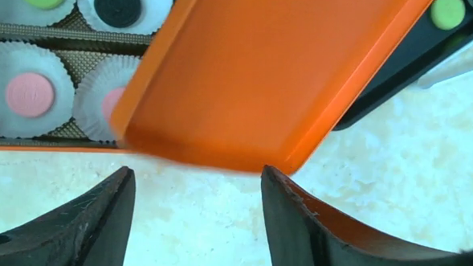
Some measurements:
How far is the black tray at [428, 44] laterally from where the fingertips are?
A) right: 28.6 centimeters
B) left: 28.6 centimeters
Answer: A
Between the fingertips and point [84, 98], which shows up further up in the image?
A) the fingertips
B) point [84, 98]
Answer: B
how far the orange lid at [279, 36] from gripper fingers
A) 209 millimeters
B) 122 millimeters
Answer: B
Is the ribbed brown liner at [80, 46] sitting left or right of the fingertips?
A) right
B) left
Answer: B
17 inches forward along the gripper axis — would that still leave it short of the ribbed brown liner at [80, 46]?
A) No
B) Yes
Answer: A
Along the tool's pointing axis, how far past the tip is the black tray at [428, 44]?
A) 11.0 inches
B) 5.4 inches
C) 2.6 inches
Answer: A
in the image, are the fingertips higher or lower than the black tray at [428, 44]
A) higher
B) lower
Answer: B
